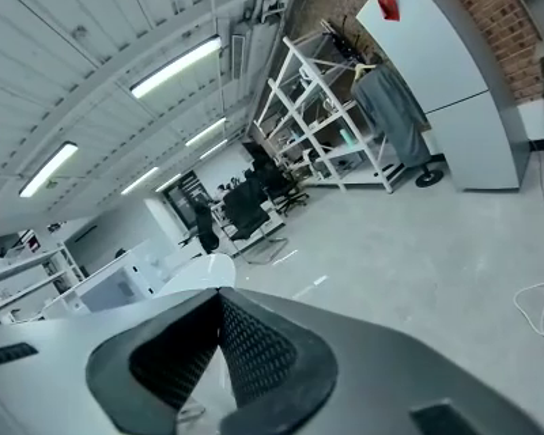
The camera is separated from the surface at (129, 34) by 4 feet.
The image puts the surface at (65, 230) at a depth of 9 feet.
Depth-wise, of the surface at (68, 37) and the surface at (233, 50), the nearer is the surface at (68, 37).
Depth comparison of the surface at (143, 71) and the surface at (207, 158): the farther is the surface at (207, 158).
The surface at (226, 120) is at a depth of 13 feet.
